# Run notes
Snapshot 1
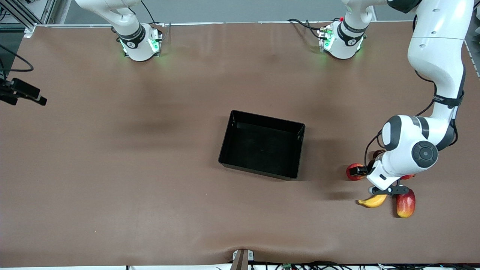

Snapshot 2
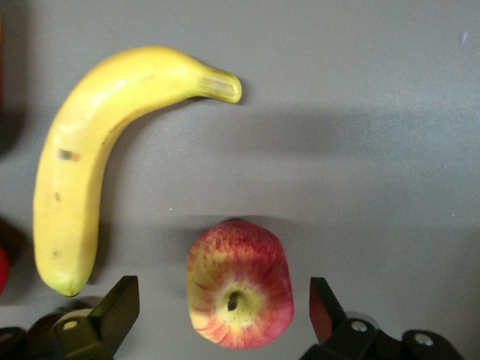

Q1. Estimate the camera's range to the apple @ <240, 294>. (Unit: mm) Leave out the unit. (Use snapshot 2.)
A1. 160

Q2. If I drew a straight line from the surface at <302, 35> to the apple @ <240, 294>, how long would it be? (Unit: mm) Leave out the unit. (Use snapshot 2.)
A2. 167

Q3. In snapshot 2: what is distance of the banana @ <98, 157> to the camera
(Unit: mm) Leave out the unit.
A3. 177

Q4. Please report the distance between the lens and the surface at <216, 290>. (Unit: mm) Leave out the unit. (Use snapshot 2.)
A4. 157

